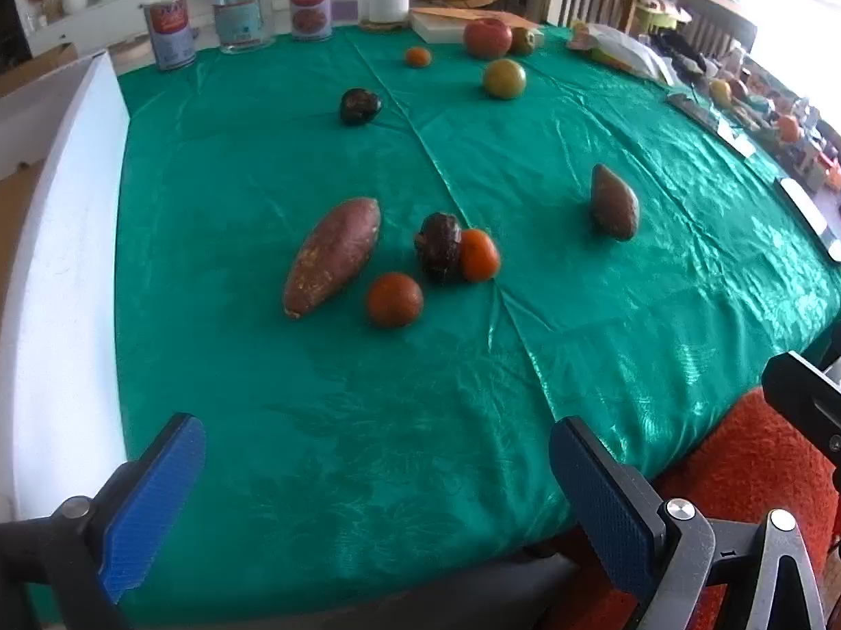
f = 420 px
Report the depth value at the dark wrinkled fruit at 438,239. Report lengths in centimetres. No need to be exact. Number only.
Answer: 25
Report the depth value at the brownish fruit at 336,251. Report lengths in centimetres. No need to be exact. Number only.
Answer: 24
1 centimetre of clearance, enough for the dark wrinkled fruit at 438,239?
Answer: no
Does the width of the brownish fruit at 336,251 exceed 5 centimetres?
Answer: no
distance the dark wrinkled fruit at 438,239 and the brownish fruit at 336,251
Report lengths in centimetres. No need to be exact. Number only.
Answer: 6
